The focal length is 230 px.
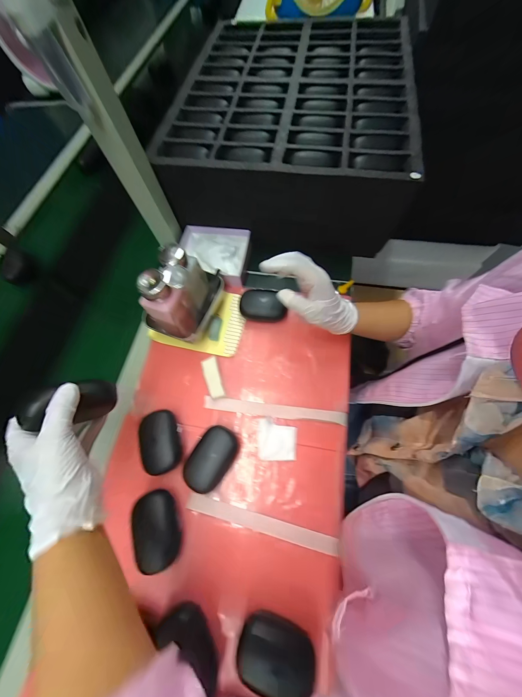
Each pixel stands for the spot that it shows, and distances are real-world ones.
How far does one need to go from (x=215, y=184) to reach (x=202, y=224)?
0.300 ft

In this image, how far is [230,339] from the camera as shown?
16.13 inches

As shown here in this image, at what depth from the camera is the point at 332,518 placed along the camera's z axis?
0.309 m

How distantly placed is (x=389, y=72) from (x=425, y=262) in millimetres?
654

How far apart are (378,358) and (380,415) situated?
0.303 meters

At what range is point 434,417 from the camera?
21.5cm

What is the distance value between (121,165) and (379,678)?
0.536 metres

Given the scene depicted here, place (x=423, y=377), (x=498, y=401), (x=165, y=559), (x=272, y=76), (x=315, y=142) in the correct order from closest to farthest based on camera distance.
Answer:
1. (x=498, y=401)
2. (x=423, y=377)
3. (x=165, y=559)
4. (x=315, y=142)
5. (x=272, y=76)

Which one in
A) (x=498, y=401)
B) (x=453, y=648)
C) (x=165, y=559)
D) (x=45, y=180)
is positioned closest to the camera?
(x=453, y=648)

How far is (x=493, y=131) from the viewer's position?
49.6cm

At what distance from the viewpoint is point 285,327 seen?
0.403 meters

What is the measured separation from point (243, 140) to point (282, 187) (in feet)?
0.333

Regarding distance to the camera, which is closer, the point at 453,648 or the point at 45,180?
the point at 453,648

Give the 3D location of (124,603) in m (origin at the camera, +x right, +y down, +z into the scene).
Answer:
(-0.110, 0.204, 0.186)

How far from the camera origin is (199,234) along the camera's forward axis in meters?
0.478

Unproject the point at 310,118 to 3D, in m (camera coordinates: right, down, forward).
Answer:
(0.083, -0.381, 0.384)

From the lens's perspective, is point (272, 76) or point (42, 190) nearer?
point (272, 76)

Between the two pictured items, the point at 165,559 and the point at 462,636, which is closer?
the point at 462,636

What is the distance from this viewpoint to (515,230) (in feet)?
2.275

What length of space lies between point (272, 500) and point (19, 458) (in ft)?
0.943

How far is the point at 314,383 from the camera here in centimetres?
37.9

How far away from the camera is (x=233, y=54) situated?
1.453 feet

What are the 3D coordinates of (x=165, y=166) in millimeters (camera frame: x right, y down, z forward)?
(-149, -284, 360)
